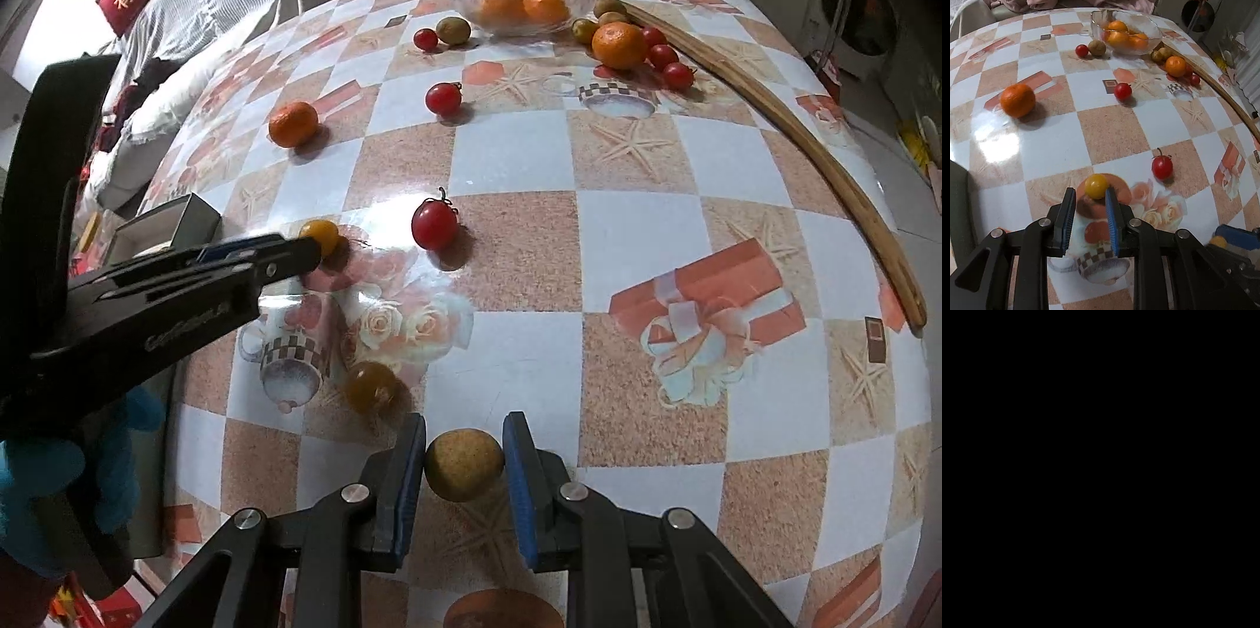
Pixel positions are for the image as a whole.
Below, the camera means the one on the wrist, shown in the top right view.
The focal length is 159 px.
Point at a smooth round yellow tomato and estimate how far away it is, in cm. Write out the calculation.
Location: (1096, 186)
Edge pixels: (1090, 198), (1101, 173)
Apparent size = sqrt((1101 - 1090)^2 + (198 - 173)^2) = 27 px
Real size: about 2.4 cm
Distance from the camera = focal length * real size / apparent size = 159 * 2.4 / 27 = 14.1 cm
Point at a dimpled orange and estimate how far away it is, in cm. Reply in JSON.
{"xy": [1017, 99], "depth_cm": 14.0}
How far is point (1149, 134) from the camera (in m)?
0.169
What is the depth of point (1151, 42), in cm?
19.3
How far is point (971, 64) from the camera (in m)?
0.200
